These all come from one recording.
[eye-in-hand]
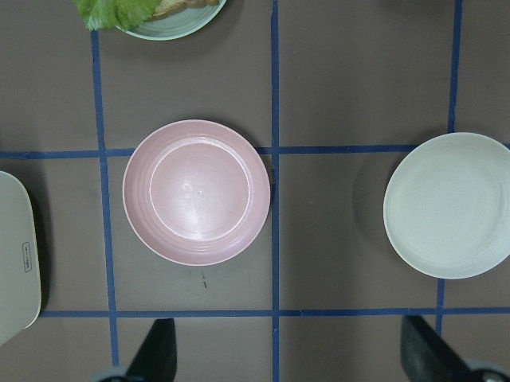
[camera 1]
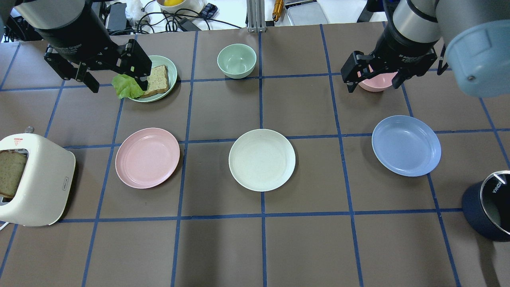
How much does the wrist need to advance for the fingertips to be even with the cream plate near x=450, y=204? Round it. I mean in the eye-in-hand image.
36 cm.
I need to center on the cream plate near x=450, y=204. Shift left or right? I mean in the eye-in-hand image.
Right.
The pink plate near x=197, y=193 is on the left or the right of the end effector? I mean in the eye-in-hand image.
Left.
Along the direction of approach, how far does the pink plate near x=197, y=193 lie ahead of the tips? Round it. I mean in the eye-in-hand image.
37 cm.
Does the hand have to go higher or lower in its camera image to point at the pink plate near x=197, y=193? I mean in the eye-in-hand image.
Up.
